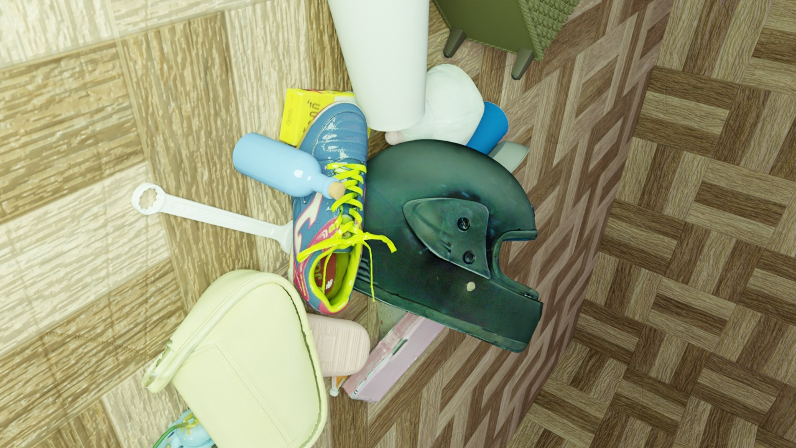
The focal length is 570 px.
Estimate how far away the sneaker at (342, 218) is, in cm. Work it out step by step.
Edge pixels: (342, 101), (341, 311)
True span across the view: about 23.8 cm
Span in pixels = sqrt((342 - 341)^2 + (311 - 101)^2) = 210 px
Depth = focal length * true span / span in pixels = 570 * 23.8 / 210 = 64.6 cm
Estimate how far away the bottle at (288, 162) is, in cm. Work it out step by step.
Edge pixels: (234, 146), (344, 194)
True span across the view: about 12.4 cm
Span in pixels = sqrt((344 - 234)^2 + (194 - 146)^2) = 120 px
Depth = focal length * true span / span in pixels = 570 * 12.4 / 120 = 58.9 cm
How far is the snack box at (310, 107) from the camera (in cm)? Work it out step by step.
Edge pixels: (284, 104), (356, 104)
True span across the view: about 8.9 cm
Span in pixels = 356 - 284 = 72 px
Depth = focal length * true span / span in pixels = 570 * 8.9 / 72 = 70.5 cm
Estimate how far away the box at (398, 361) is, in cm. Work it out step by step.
Edge pixels: (426, 318), (354, 399)
True span across the view: about 18.7 cm
Span in pixels = sqrt((426 - 354)^2 + (399 - 318)^2) = 108 px
Depth = focal length * true span / span in pixels = 570 * 18.7 / 108 = 98.7 cm
